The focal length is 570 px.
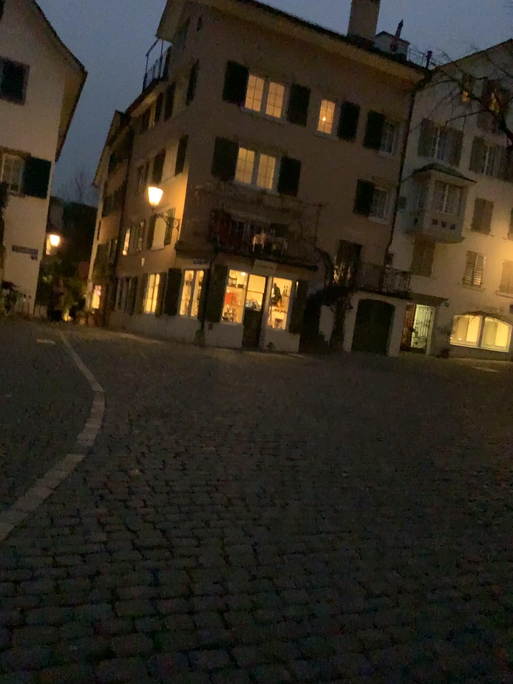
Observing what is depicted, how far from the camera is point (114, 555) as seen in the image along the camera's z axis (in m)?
2.79

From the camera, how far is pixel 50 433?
4.74 meters

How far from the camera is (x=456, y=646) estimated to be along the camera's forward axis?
7.73 feet

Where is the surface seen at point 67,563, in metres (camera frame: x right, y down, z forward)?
(-0.88, 1.07, 2.66)

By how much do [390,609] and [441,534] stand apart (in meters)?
1.19

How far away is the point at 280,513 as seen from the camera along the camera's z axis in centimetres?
369

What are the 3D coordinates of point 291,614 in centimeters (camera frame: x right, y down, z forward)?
(15, 121, 246)

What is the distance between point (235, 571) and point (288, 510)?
1.03 m

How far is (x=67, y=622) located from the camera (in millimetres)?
2188

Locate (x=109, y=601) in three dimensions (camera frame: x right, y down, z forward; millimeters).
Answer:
(-608, 1111, 2377)

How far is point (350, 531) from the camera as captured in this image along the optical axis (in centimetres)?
352

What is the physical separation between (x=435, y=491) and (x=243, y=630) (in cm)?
275

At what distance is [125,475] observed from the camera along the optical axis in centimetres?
401

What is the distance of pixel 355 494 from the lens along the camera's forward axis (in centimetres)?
428

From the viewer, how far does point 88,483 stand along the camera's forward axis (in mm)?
3754
